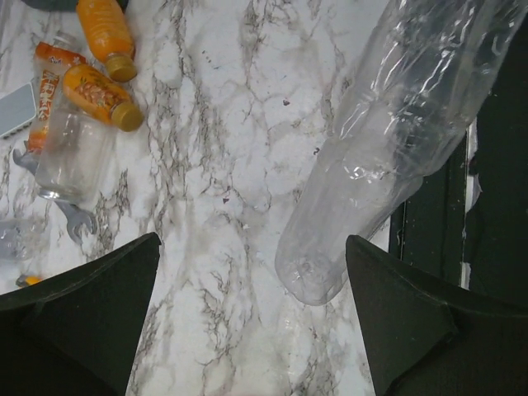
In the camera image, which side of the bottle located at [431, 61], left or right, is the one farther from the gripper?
Right.
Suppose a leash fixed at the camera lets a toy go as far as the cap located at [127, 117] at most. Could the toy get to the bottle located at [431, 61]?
Yes.
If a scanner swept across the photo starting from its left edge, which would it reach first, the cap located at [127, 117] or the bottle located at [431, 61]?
The cap.
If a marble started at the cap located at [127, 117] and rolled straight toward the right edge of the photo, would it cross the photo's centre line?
Yes.
